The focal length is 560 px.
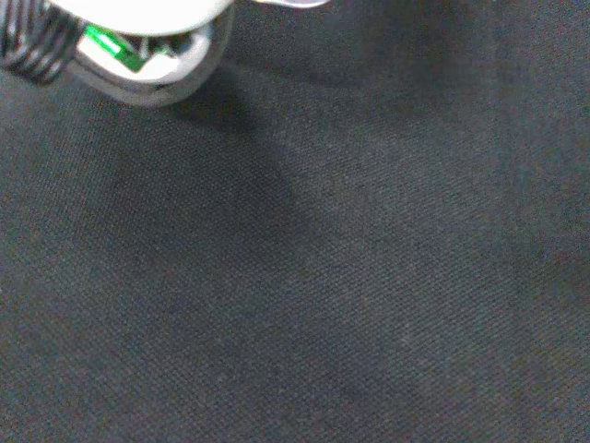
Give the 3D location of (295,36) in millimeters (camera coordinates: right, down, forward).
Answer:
(-1, -45, 136)

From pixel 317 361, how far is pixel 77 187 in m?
0.059

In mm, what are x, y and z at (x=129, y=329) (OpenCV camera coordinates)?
(-30, 19, 102)

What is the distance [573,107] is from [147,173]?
10.0 cm

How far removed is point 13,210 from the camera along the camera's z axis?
110 millimetres

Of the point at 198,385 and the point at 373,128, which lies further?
the point at 373,128

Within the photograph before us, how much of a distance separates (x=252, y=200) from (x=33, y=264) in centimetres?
4.3

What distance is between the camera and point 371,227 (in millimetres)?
116

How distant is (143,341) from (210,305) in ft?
0.044

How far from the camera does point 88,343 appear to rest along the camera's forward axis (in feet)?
0.330

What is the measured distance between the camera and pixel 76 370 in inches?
3.88

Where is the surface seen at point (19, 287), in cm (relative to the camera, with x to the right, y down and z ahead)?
(-5.1, 1.2, 10.4)

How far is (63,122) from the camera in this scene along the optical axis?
0.120 meters

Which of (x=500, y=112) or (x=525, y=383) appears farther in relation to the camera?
(x=500, y=112)

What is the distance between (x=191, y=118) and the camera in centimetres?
12.3

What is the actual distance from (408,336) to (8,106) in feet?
0.313

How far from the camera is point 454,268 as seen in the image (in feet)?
0.372

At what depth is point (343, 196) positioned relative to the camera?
11.8 cm

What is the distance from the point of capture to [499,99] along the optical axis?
13.4 centimetres

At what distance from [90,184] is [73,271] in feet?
0.062
